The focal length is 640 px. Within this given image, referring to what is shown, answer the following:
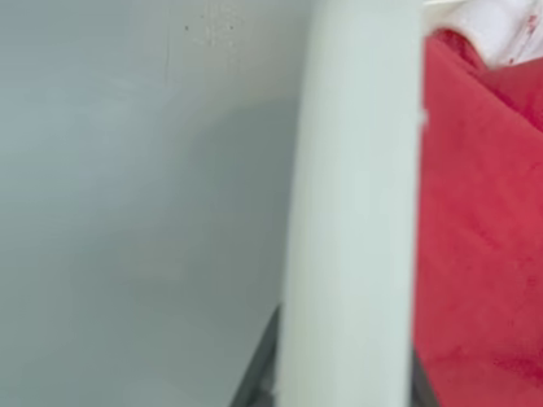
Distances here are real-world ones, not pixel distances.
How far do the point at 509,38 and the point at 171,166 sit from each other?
231 millimetres

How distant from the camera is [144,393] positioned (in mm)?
381

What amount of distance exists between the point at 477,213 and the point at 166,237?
0.254 m

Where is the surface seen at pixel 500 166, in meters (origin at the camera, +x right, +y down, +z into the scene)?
(0.057, -0.009, 0.155)

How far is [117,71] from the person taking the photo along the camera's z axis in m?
0.368

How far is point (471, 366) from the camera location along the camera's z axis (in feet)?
0.478

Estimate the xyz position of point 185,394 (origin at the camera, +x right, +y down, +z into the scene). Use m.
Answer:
(-0.053, 0.119, 0.386)

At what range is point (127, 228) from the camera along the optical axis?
1.234 feet

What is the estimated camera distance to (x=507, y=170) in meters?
0.155

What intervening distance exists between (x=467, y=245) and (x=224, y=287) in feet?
0.828

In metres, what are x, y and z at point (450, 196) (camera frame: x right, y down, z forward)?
(0.045, -0.002, 0.156)

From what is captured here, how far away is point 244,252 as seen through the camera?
393mm

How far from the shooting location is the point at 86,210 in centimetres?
36.9

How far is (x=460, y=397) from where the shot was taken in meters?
0.142

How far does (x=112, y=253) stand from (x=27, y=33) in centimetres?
12.4

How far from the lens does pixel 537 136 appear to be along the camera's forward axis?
0.156m
